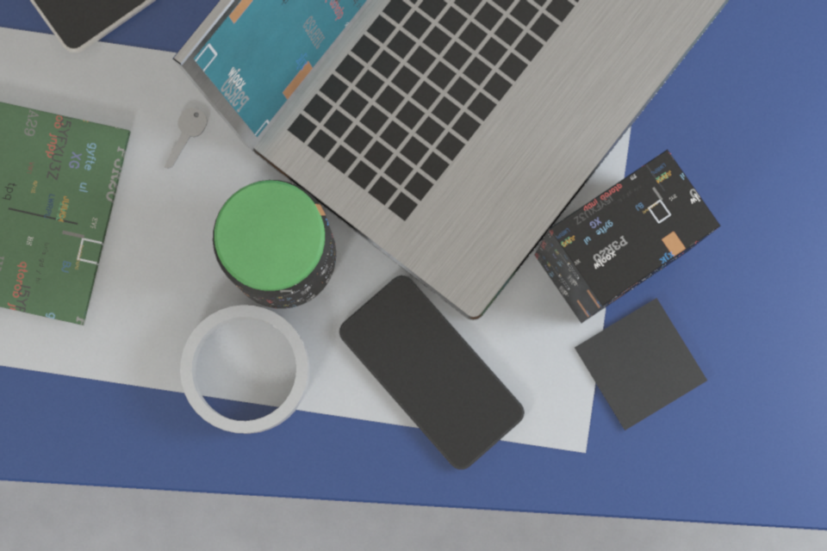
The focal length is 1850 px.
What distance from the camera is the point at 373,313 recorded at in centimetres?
136.2

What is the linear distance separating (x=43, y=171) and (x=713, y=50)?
509 mm

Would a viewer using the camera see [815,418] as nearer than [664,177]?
No

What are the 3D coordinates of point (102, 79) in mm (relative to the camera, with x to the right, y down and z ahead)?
(-233, -147, 1389)

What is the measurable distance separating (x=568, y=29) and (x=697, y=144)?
12.9cm

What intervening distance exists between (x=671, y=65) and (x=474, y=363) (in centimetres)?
26.7

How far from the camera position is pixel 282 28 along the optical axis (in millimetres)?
1278

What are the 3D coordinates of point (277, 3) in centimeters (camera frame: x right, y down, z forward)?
(-9.1, -18.4, 124.5)

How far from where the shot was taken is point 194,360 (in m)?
1.352

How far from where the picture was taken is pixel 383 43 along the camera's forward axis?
1.379 metres

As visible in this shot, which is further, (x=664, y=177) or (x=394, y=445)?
(x=394, y=445)

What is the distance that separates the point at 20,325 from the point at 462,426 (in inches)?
13.21

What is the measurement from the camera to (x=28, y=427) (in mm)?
1364

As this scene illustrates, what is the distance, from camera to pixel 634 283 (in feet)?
3.987

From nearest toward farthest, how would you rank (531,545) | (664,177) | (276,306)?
(664,177), (276,306), (531,545)

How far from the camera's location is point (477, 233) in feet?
4.476

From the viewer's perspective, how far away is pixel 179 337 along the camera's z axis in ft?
4.491

